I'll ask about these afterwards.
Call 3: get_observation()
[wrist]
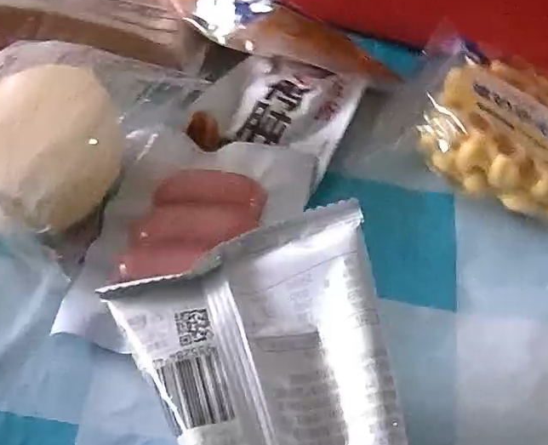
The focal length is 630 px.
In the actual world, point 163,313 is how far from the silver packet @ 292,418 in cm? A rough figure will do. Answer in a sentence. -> The direct distance between point 163,313 and the silver packet @ 292,418 works out to 4 cm.
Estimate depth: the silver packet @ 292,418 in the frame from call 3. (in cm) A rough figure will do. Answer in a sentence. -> The camera sees the silver packet @ 292,418 in the frame from call 3 at a depth of 13 cm.
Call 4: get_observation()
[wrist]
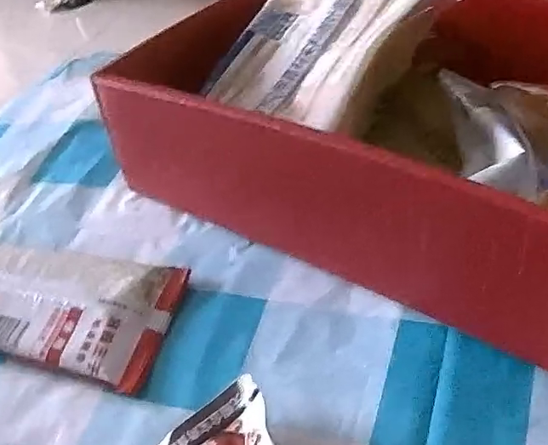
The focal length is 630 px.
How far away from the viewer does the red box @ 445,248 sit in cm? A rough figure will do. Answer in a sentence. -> Along the camera's viewing axis, the red box @ 445,248 is 21 cm out.
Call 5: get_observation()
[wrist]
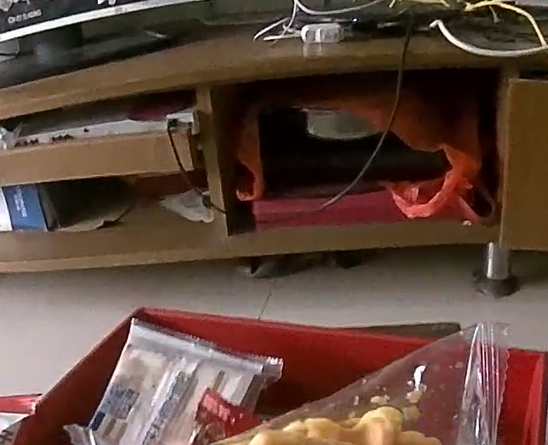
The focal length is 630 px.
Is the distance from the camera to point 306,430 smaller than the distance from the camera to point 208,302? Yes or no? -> Yes
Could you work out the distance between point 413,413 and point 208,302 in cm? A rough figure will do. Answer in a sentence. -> Going straight from point 413,413 to point 208,302 covers 91 cm.
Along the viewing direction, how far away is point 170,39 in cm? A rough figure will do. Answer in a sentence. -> From the lens, point 170,39 is about 108 cm away.
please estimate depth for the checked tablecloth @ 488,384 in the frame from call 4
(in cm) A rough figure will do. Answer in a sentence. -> The picture puts the checked tablecloth @ 488,384 in the frame from call 4 at a depth of 22 cm.
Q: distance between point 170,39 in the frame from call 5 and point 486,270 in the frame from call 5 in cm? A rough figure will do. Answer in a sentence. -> Taking depth into account, point 170,39 in the frame from call 5 and point 486,270 in the frame from call 5 are 65 cm apart.
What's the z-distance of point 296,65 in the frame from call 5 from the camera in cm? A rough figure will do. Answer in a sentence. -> Point 296,65 in the frame from call 5 has a depth from the camera of 83 cm.
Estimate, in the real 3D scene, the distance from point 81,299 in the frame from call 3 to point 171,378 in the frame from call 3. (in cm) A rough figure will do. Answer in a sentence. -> The Euclidean distance from point 81,299 in the frame from call 3 to point 171,378 in the frame from call 3 measures 7 cm.
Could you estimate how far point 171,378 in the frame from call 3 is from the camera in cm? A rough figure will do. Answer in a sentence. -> From where the picture was taken, point 171,378 in the frame from call 3 is about 13 cm away.
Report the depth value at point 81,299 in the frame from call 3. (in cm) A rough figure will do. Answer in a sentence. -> Point 81,299 in the frame from call 3 lies at roughly 19 cm from the camera.
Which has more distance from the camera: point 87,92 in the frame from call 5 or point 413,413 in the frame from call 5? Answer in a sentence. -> Between point 413,413 in the frame from call 5 and point 87,92 in the frame from call 5, the more distant from the lens is point 87,92 in the frame from call 5.
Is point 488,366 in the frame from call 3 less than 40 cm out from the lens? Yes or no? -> Yes
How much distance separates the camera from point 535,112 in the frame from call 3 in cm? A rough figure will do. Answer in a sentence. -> The estimated depth of point 535,112 in the frame from call 3 from the camera is 23 cm.
